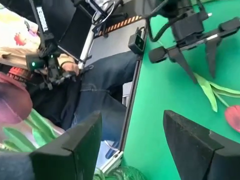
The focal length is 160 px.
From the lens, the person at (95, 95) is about 0.80 m away.
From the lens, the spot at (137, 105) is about 0.45 m away.
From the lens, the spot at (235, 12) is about 0.38 m away.
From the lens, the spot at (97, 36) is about 2.60 m away.
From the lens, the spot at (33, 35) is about 1.87 m away.
